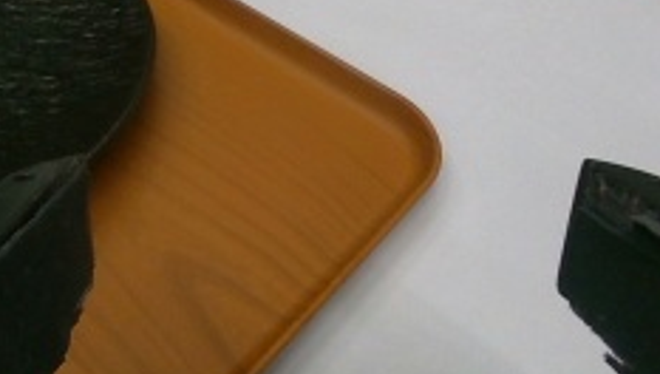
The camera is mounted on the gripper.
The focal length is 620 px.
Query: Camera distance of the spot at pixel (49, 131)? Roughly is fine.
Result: 221 mm
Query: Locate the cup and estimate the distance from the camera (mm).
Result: Not visible
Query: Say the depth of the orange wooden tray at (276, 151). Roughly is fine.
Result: 246 mm
